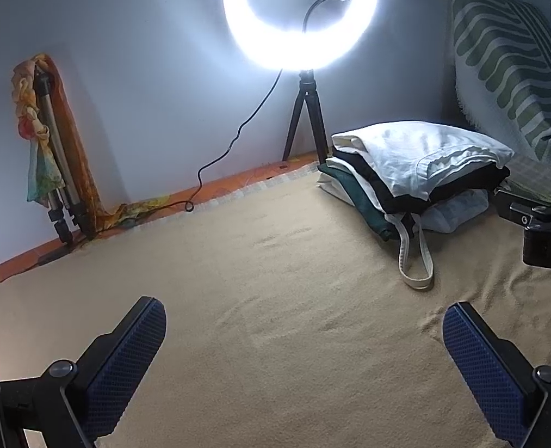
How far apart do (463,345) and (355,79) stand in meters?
0.657

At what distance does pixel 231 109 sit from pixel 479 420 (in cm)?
59.6

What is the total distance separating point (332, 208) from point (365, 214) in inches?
3.25

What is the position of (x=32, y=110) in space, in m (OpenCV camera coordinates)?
(-0.373, -0.160, 0.386)

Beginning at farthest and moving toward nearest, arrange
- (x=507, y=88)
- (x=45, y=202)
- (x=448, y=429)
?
(x=507, y=88)
(x=45, y=202)
(x=448, y=429)

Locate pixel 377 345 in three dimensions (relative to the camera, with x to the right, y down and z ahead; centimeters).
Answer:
(9.8, 12.0, 30.1)

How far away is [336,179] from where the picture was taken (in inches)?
19.78

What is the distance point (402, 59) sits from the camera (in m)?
0.662

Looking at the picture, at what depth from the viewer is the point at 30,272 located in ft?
1.537

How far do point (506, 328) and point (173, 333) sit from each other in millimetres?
362

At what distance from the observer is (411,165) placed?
404 mm

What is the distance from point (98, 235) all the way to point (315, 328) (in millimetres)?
423

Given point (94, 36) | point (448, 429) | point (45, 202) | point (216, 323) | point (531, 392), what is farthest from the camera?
point (45, 202)

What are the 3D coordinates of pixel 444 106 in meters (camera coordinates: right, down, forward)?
(0.465, -0.318, 0.794)

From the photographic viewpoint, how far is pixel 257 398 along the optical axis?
27.2cm

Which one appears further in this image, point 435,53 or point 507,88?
point 435,53

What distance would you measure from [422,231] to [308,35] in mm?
373

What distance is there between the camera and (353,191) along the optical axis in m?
0.466

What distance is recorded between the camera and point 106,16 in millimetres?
410

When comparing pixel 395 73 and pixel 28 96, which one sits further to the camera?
pixel 395 73

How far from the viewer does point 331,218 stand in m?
0.492

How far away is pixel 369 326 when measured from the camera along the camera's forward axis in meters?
0.322

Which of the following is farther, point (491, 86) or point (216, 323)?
point (491, 86)
